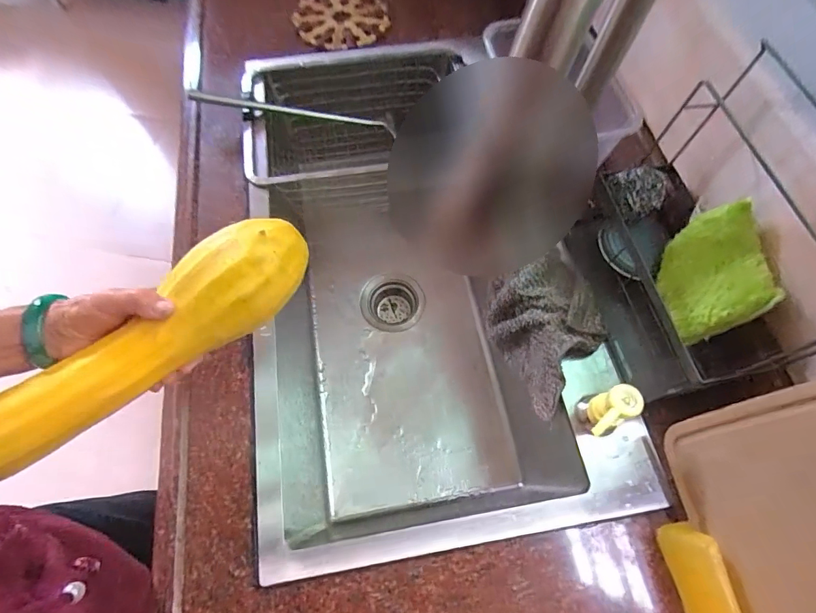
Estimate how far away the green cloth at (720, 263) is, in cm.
40.6
